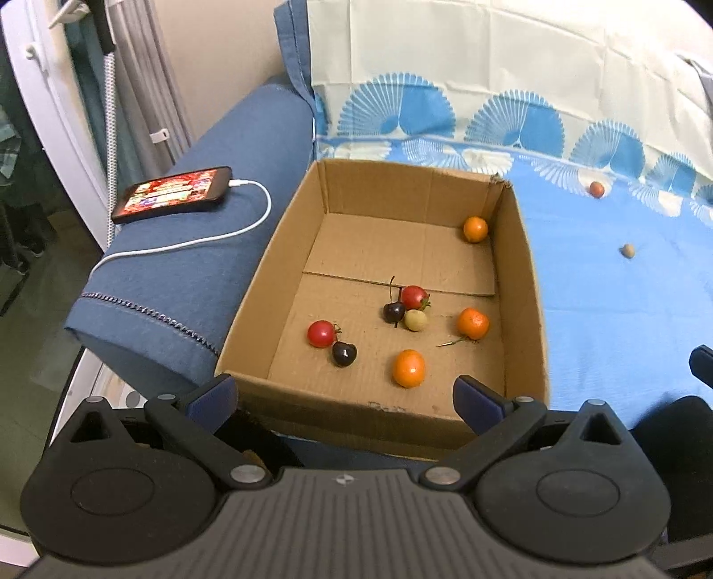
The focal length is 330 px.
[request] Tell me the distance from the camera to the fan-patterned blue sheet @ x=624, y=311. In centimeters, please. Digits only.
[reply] 40.7
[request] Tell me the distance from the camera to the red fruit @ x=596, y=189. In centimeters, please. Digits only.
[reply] 57.6
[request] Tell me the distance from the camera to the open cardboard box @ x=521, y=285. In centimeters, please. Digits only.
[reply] 33.8
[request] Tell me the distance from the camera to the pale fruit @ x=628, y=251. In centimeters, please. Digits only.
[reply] 47.3
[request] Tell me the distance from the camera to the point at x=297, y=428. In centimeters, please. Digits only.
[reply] 32.1
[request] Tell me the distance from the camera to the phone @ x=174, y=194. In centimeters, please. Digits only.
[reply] 35.3
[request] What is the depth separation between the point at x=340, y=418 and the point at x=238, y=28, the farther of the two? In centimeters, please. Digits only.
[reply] 40.4
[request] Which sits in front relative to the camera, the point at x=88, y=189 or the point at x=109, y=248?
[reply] point at x=109, y=248
